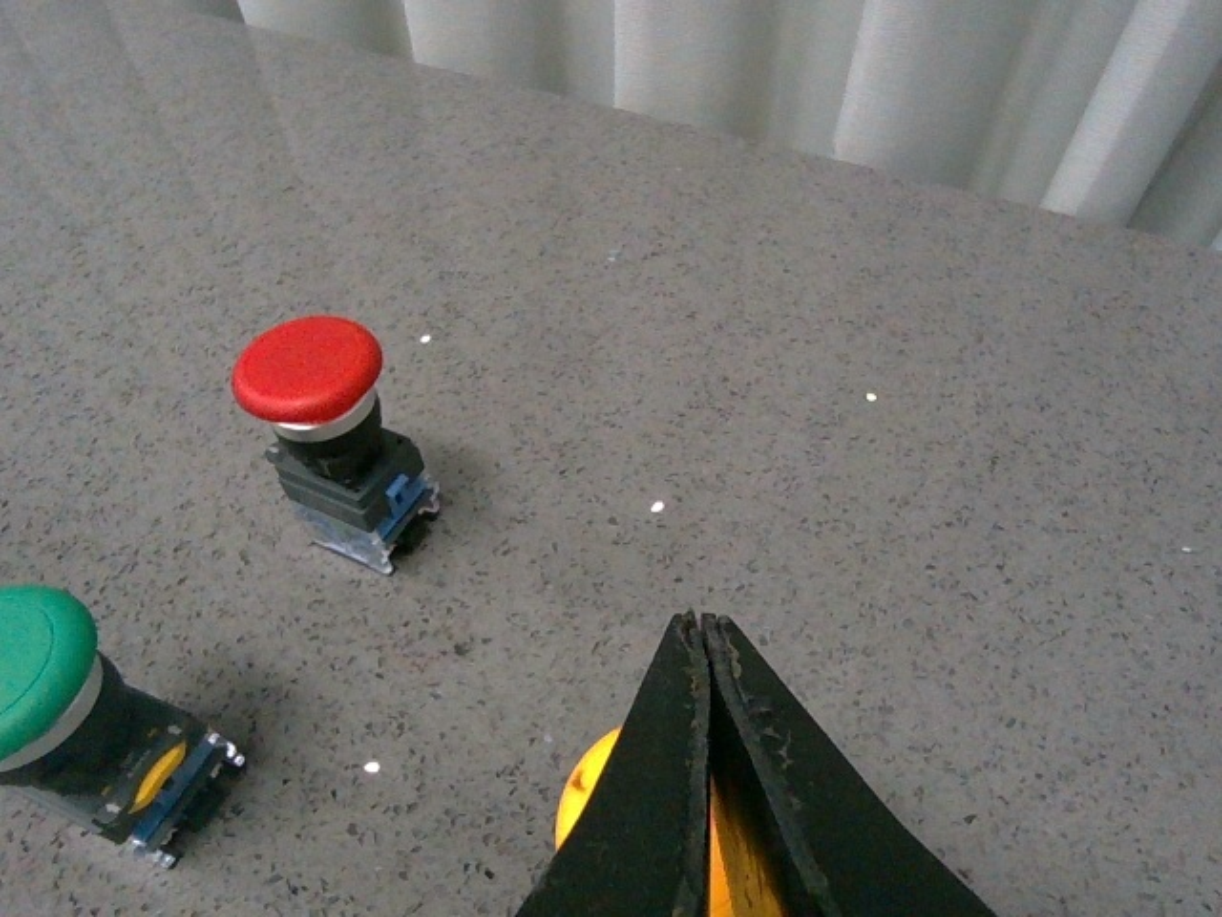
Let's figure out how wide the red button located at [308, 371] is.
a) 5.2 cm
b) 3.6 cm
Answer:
b)
